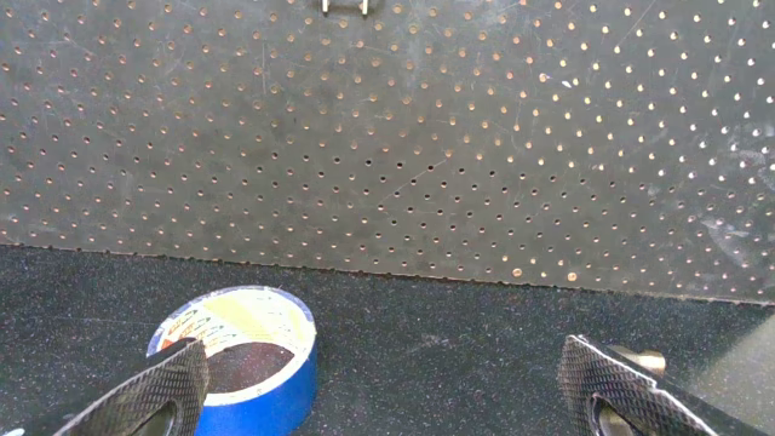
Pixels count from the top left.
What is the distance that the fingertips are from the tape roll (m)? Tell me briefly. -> Looks like 0.209 m.
